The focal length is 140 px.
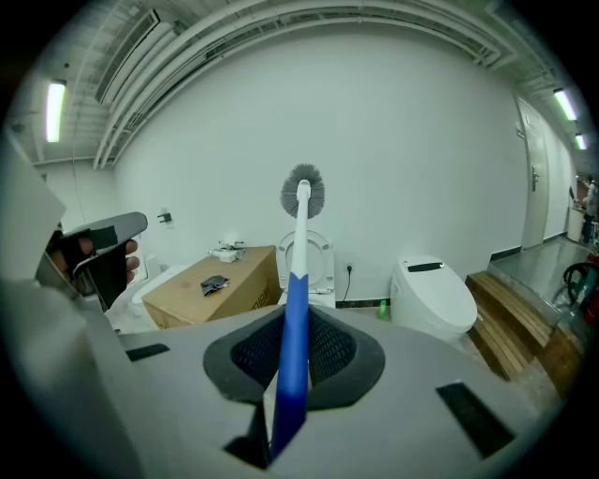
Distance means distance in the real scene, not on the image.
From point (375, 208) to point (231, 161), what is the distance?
1154mm

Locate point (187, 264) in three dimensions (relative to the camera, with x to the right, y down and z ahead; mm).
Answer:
(-1332, 325, 1404)

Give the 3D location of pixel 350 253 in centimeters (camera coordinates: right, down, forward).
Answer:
(37.6, 12.0, 101.4)

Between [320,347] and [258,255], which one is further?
[258,255]

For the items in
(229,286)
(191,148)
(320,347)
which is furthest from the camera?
(191,148)

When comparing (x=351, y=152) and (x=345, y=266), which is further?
(x=345, y=266)

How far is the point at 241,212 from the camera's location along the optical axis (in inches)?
43.08

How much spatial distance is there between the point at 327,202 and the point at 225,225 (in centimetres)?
88.4

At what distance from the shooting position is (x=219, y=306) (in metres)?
0.498

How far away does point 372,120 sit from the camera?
29.02 inches

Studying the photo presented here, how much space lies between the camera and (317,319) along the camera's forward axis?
0.288 feet

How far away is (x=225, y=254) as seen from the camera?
989 millimetres

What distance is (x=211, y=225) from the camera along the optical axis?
3.913 feet

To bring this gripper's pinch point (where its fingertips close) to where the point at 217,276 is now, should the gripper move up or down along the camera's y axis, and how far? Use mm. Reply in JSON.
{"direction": "down", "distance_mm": 161}

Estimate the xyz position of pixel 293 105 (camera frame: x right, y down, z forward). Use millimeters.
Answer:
(-47, -953, 801)

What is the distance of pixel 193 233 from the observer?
1.268 metres

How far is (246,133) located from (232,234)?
33.09 inches

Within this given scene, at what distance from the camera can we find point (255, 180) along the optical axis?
39.52 inches

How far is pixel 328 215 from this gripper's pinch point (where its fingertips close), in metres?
0.916

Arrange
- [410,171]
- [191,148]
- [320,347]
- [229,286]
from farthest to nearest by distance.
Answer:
[191,148] > [410,171] > [229,286] > [320,347]

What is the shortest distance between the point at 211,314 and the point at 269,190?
33.79 inches

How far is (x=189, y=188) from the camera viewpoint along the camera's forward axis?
1.141 metres

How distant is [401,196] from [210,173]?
1.538 meters

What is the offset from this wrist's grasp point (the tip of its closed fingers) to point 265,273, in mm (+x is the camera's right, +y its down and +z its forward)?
(-226, 194, 813)

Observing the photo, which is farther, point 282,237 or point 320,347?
point 282,237

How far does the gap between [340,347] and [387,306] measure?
4.138ft

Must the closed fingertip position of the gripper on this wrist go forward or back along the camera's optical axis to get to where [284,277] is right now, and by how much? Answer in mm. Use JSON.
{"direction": "forward", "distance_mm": 777}
